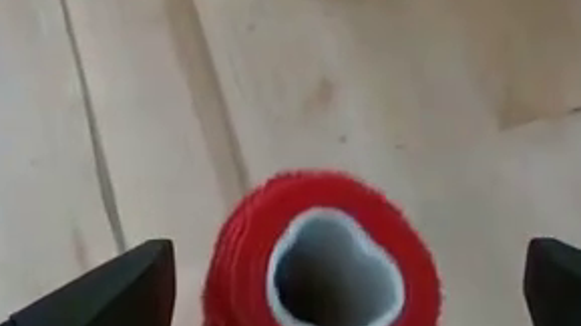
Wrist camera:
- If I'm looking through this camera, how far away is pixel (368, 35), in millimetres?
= 235
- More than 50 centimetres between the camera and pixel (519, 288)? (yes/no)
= no
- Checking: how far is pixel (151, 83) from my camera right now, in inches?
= 8.9
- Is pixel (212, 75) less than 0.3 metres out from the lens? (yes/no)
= yes
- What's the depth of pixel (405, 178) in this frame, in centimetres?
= 21.9
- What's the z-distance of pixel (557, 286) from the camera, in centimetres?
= 9.7
